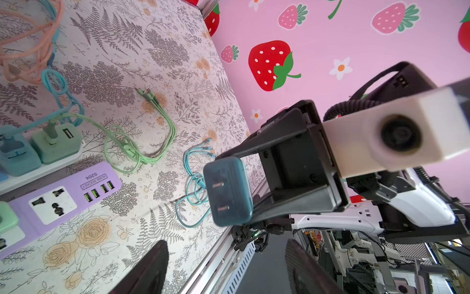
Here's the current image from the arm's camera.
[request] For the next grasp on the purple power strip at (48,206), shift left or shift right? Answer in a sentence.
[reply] Horizontally, the purple power strip at (48,206) is offset from the gripper to the left.
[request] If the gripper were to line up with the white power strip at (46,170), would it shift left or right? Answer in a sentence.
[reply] Horizontally, the white power strip at (46,170) is offset from the gripper to the left.
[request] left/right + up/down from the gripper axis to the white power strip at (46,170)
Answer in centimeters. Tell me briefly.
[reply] The gripper should go 23.5 cm left and 2.6 cm down.
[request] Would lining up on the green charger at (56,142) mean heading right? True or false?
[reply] False.
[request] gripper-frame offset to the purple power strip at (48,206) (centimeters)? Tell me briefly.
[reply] Shift 22.4 cm left, 5.9 cm down and 9.8 cm forward.
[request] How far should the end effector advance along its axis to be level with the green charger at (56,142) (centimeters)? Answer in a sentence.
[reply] To be level with the green charger at (56,142), the gripper must still advance 12.1 cm.
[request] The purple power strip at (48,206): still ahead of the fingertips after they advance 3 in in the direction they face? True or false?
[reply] True.
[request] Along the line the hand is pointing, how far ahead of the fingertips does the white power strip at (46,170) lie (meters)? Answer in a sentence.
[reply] The forward offset of the white power strip at (46,170) from the gripper's fingertips along the gripper's pointing direction is 0.125 m.
